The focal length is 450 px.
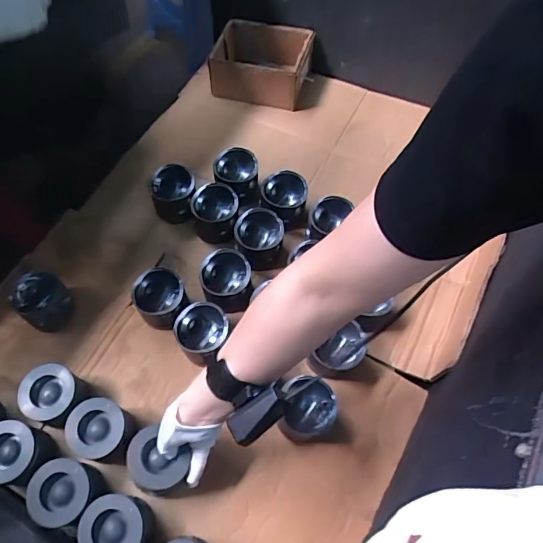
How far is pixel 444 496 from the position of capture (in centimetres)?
31.5

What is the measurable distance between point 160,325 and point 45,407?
21.5 cm

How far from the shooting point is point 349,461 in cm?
69.0

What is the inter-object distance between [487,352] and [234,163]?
54.7 centimetres

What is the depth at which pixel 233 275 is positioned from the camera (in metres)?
0.766

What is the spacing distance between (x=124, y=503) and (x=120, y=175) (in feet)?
2.081

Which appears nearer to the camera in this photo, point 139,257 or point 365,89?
point 139,257

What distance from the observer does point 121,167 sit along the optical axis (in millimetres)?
949

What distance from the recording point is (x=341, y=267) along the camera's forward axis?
14.57 inches

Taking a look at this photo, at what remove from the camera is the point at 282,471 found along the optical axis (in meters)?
0.674

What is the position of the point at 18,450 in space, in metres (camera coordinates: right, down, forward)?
(-0.364, 0.257, 0.618)

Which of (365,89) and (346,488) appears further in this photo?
(365,89)

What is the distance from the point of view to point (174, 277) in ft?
2.480

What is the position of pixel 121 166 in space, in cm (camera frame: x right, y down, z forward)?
(-32.1, -22.3, 95.0)

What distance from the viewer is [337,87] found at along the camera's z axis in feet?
3.329

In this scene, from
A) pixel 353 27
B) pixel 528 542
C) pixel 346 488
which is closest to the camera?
pixel 528 542

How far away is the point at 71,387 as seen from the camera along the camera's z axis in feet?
2.164

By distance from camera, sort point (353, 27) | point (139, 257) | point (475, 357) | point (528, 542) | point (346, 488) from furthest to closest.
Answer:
1. point (353, 27)
2. point (139, 257)
3. point (346, 488)
4. point (475, 357)
5. point (528, 542)

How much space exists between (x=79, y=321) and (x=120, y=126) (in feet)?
1.501

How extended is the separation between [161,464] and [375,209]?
471 millimetres

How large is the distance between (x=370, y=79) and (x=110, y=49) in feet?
2.660

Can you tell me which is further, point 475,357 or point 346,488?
point 346,488

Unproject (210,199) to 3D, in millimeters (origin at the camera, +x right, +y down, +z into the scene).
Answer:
(-115, -132, 838)
